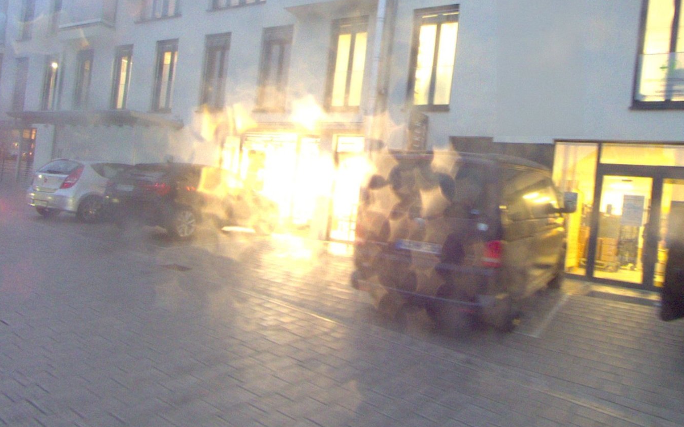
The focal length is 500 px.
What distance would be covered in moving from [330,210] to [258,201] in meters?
2.15

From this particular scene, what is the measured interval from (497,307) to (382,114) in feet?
26.8

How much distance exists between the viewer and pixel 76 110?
20.6m

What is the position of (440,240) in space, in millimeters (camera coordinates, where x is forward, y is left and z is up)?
(5305, -1060, -278)

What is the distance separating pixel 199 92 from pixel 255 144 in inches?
119

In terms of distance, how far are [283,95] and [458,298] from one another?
34.4ft

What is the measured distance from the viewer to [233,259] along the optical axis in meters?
8.72

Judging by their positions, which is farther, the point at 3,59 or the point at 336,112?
the point at 3,59

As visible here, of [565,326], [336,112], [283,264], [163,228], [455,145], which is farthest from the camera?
[336,112]

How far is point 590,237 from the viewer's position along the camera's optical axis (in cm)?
994

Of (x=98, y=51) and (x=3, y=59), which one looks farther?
(x=3, y=59)

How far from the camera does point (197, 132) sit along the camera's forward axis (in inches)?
641

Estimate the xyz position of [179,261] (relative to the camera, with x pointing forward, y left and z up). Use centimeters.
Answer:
(815, 261, -74)

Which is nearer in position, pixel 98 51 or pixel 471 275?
pixel 471 275

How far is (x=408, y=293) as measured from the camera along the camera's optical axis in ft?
17.6

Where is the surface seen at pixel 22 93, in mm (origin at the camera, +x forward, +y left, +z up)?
(22836, 14239, 5184)

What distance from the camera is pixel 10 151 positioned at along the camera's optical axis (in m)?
23.2

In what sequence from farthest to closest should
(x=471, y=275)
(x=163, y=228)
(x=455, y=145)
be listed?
(x=455, y=145), (x=163, y=228), (x=471, y=275)

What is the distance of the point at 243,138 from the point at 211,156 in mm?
1391

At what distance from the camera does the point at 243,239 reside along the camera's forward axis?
11.3 m

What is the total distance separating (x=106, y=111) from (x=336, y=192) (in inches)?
427

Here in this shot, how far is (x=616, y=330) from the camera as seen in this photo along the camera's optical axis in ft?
19.5

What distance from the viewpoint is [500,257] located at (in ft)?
16.6
